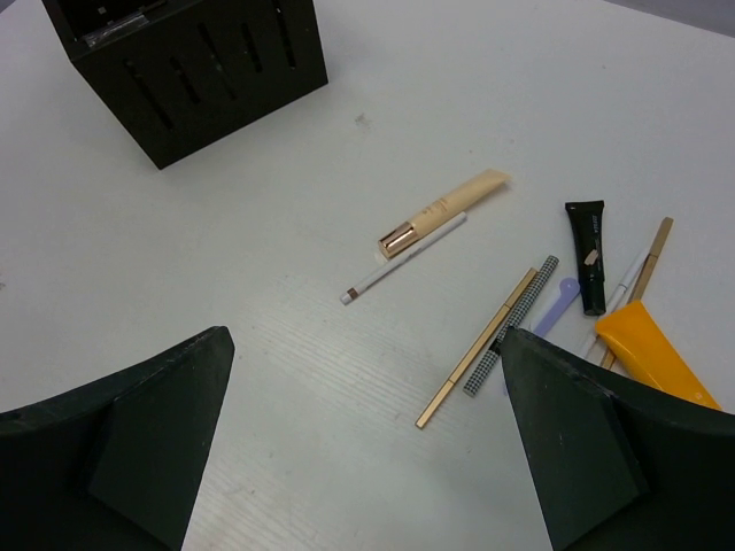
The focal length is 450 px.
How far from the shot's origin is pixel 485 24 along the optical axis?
471 mm

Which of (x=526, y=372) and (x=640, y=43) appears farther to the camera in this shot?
(x=640, y=43)

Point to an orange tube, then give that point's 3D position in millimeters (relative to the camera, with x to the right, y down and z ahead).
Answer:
(656, 357), at (201, 58, 307)

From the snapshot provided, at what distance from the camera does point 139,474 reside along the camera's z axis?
0.09m

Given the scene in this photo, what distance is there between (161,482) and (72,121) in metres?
0.49

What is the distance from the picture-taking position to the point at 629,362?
0.31 m

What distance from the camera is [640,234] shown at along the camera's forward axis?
0.36m

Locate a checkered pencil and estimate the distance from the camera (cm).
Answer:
(528, 296), 34.4 cm

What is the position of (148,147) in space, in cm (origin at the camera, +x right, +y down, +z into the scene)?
(-19.2, -11.3, 40.1)

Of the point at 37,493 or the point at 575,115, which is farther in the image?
the point at 575,115

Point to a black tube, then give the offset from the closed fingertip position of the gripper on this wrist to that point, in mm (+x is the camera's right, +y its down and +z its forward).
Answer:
(587,255), offset (172, -35, 197)

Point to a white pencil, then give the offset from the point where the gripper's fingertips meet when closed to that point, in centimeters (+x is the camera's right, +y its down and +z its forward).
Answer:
(403, 258), offset (3.2, -3.3, 21.8)

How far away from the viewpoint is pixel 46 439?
0.215 feet

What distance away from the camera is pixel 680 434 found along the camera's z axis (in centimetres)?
6.2

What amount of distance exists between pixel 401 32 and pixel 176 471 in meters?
0.48

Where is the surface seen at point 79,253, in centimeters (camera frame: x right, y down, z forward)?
(-25.3, -1.8, 39.9)

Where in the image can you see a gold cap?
(446, 211)

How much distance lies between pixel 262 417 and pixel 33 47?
20.03 inches

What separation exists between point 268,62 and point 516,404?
0.37m

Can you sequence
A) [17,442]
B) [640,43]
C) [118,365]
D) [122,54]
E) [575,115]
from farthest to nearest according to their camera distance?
1. [640,43]
2. [575,115]
3. [118,365]
4. [122,54]
5. [17,442]

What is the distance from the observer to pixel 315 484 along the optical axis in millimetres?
310

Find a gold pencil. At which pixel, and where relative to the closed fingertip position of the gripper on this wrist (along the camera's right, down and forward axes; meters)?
(477,350), offset (0.084, 0.036, 0.184)

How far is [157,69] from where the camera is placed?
0.35 m
